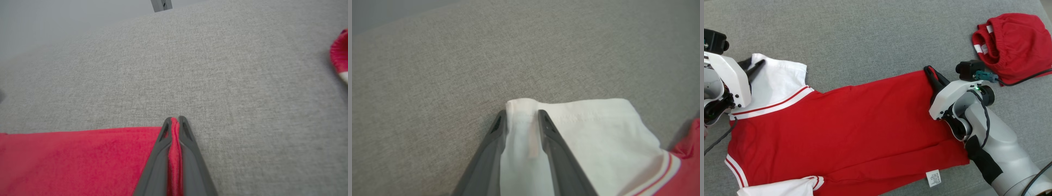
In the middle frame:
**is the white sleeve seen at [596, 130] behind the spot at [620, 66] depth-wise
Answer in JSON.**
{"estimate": false}

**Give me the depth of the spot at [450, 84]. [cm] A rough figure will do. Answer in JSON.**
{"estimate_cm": 11}

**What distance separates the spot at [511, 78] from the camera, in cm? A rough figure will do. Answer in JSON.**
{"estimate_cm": 11}

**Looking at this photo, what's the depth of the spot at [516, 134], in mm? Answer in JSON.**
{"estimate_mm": 93}

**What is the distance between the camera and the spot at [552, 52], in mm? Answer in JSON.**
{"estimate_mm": 128}

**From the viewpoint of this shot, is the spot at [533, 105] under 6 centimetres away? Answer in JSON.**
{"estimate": false}

